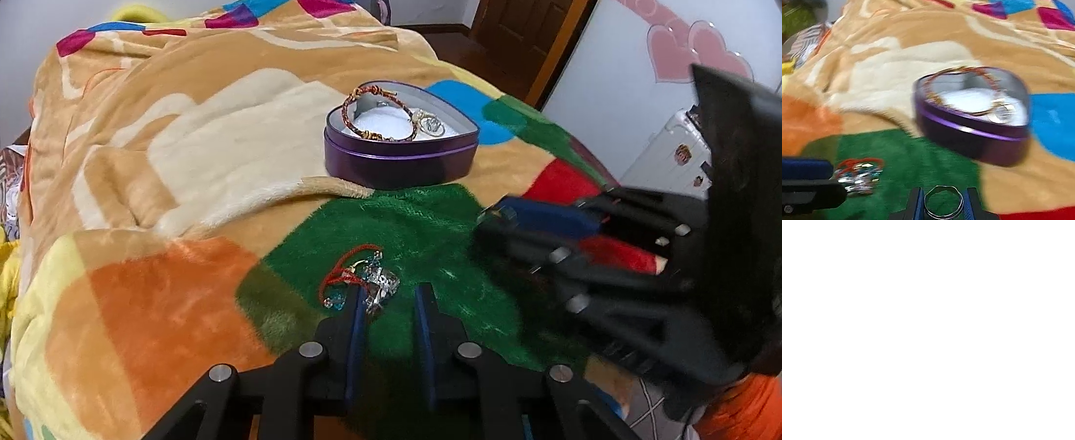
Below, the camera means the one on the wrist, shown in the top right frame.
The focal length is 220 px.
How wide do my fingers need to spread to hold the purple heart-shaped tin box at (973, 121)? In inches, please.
3.5 inches
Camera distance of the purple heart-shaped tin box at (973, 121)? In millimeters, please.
148 millimeters
